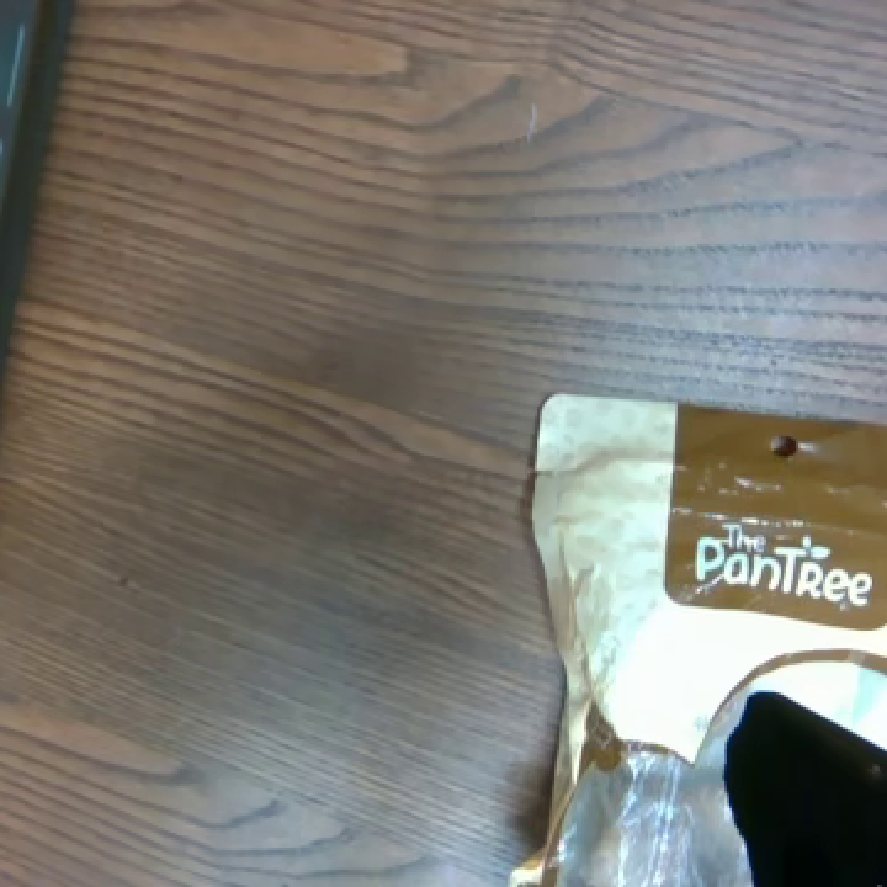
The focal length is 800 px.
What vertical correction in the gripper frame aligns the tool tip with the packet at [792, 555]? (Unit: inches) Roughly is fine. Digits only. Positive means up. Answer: -3
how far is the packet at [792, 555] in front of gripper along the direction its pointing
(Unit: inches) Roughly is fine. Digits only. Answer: 5
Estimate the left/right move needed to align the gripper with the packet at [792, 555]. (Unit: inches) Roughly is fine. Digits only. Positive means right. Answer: 5
